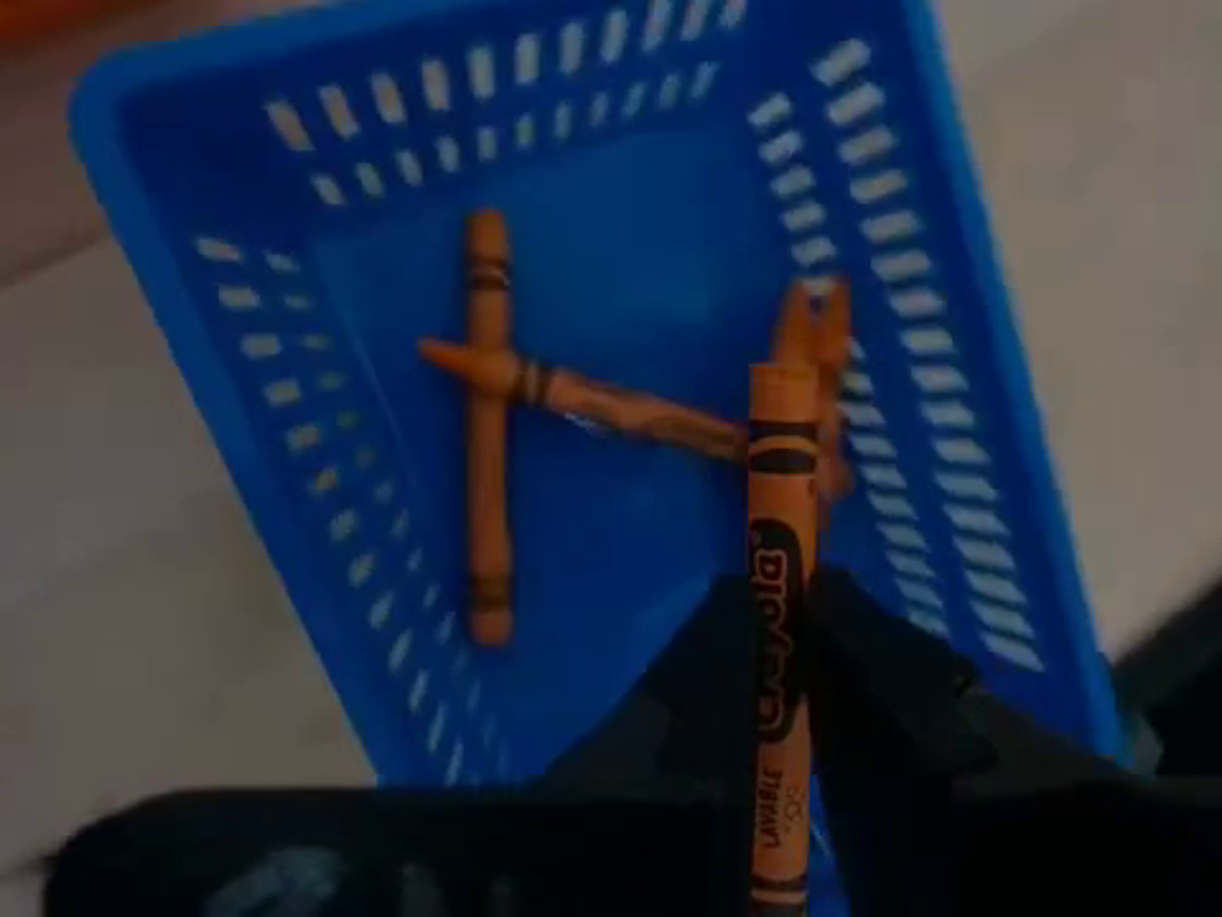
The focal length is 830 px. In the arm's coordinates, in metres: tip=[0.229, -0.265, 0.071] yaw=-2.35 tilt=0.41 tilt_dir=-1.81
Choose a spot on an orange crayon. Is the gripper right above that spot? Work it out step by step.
Orange crayon: at (785, 457)
Going straight down, the gripper lands at: (640, 508)
Offset right in the image ≈ -0.005 m (measured parallel to the ground, though from here the point appears right of the landing spot)
Offset up in the image ≈ 0.022 m
Image right, in the arm's axes = (cos(yaw), sin(yaw)) = (cos(-2.35), sin(-2.35)) = (-0.703, -0.711)
Image up, in the arm's axes = (-sin(yaw), cos(yaw)) = (0.711, -0.703)
Move = offset right × image right + offset up × image up = -0.005 × (-0.703, -0.711) + 0.022 × (0.711, -0.703) = (0.019, -0.012) m
New position = tip + move = (0.229, -0.265) + (0.019, -0.012) = (0.248, -0.277) m
Length of the move = √(0.019² + (-0.012)²) = 0.022 m
Lined up (within 0.02 m)? 0.022 ≥ 0.02, so no
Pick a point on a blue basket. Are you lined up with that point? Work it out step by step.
Blue basket: at (711, 141)
Going straight down, the gripper lands at: (640, 508)
Offset right in the image ≈ 0.015 m
Offset up in the image ≈ 0.077 m
Image right, in the arm's axes = (cos(yaw), sin(yaw)) = (cos(-2.35), sin(-2.35)) = (-0.703, -0.711)
Image up, in the arm's axes = (-sin(yaw), cos(yaw)) = (0.711, -0.703)
Move = offset right × image right + offset up × image up = 0.015 × (-0.703, -0.711) + 0.077 × (0.711, -0.703) = (0.044, -0.065) m
New position = tip + move = (0.229, -0.265) + (0.044, -0.065) = (0.273, -0.330) m
Length of the move = √(0.044² + (-0.065)²) = 0.078 m
Lined up (within 0.02 m)? 0.078 ≥ 0.02, so no
